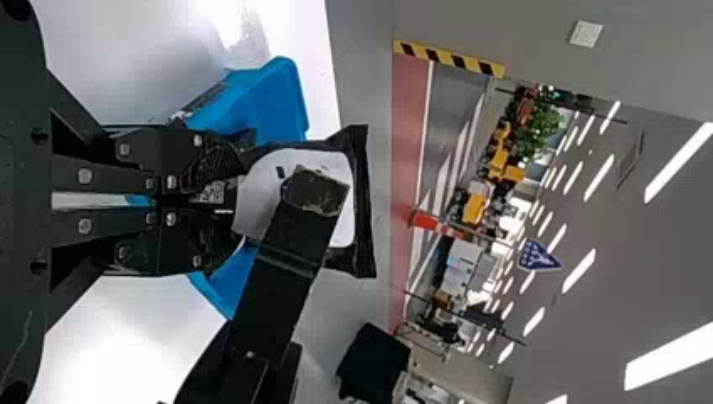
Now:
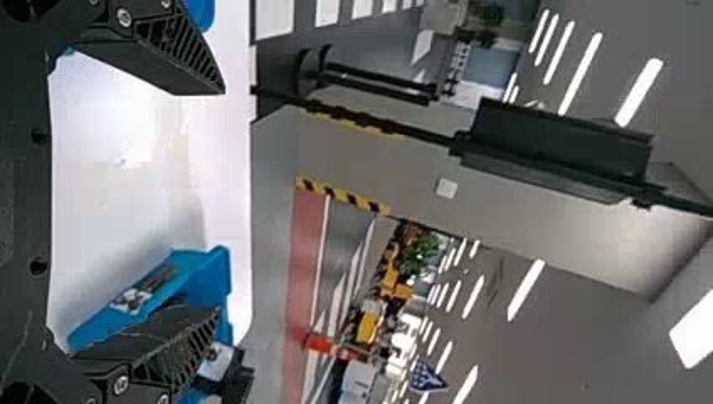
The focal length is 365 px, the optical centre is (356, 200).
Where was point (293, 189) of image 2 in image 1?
[390, 54]
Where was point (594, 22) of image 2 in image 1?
out of view
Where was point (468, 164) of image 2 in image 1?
out of view
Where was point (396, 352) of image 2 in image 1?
[502, 234]
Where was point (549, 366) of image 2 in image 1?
[695, 252]
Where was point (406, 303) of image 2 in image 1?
[515, 187]
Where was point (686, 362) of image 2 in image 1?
out of view
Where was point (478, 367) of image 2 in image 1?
[596, 250]
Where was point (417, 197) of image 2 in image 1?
[546, 48]
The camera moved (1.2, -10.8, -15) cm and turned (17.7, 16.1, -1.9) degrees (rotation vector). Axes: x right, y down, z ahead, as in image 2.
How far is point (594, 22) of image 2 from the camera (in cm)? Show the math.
Match in image 1: out of view, so can't triangulate
Estimated depth ≈ 559.3 cm
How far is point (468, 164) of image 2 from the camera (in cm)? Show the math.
Match in image 1: out of view, so can't triangulate
Estimated depth ≈ 175.1 cm
